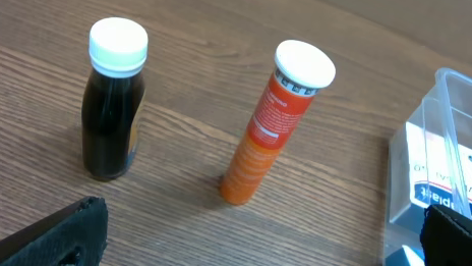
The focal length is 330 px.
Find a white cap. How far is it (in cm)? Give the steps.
Position in the image: (116, 36)
Opposite edges: (90, 47), (146, 47)
Apparent size = 146 - 90 = 56 px
Real size ≈ 2.8 cm
Distance from the camera = focal length × real size / apparent size = 330 × 2.8 / 56 = 16.5 cm
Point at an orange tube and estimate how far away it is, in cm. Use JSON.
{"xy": [288, 95], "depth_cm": 17.0}
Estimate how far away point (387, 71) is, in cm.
48.6
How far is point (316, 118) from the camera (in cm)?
35.9
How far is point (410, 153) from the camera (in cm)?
31.4
